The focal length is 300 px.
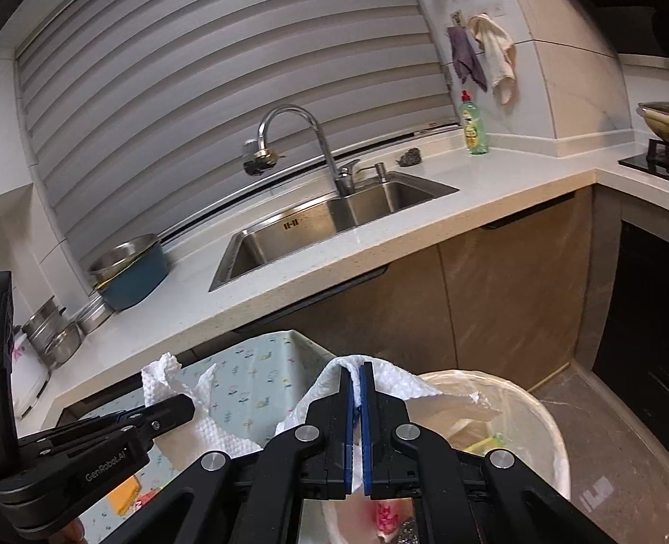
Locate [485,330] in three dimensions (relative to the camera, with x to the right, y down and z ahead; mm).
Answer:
(359, 136, 645)

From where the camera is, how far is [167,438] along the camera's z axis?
0.143 m

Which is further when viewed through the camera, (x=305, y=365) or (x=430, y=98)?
(x=430, y=98)

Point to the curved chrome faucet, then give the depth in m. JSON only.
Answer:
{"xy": [322, 140], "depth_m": 0.832}

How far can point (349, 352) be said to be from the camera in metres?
0.589

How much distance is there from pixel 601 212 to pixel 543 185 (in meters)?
0.262

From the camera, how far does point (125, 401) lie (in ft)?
1.563

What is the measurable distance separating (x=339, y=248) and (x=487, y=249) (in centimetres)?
30.0

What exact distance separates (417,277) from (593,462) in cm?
86.9

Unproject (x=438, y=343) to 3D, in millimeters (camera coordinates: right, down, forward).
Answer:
(231, 158, 630)

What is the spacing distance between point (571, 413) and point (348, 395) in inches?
43.53

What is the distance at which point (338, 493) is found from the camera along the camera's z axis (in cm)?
5.9

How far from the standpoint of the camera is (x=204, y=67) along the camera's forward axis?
78.7 cm

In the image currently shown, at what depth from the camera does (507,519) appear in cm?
3.6

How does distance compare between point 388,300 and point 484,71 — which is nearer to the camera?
point 388,300

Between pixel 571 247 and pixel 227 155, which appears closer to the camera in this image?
pixel 571 247

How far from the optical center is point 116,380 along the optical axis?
0.491m

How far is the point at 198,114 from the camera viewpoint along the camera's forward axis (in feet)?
2.808
